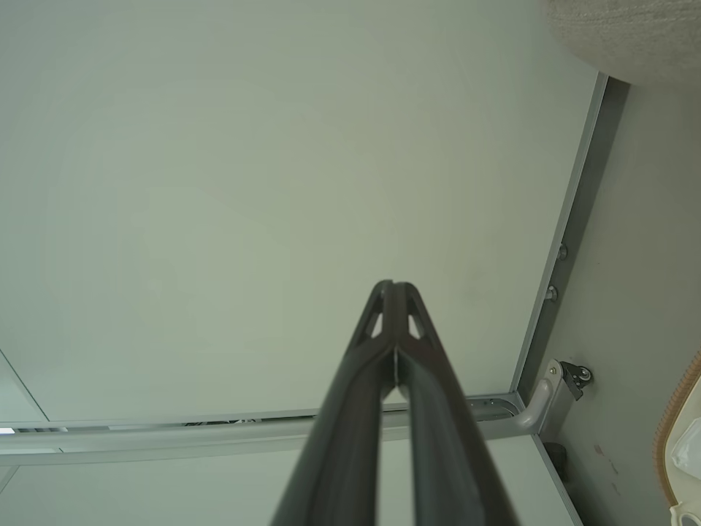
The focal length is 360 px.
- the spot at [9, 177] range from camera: 609 millimetres.
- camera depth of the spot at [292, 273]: 723 millimetres.
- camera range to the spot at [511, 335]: 817 millimetres.
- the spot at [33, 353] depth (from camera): 796 millimetres.
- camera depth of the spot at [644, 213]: 546 millimetres.
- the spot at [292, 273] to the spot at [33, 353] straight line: 592 millimetres.
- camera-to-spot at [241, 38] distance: 530 millimetres.
